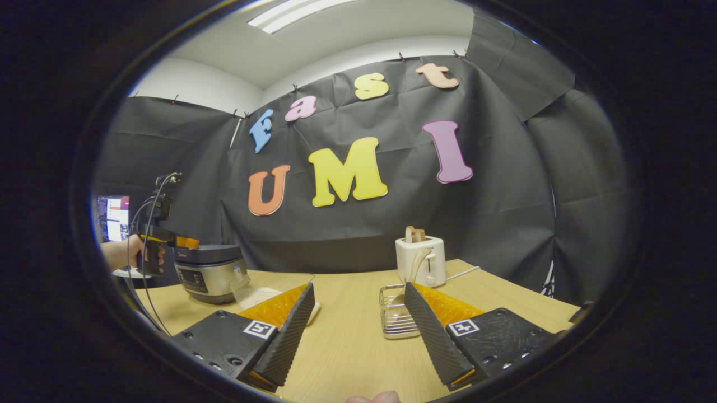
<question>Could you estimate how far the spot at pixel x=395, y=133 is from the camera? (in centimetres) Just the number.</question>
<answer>73.8</answer>
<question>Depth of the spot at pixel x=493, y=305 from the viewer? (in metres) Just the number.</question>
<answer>0.274</answer>
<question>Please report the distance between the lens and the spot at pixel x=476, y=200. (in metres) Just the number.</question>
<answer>0.639</answer>
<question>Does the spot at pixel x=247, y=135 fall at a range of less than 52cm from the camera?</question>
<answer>no</answer>
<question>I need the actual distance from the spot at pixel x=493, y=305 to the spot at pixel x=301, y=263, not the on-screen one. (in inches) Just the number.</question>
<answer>32.8</answer>
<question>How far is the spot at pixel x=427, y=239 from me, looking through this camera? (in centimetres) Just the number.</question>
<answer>59.5</answer>
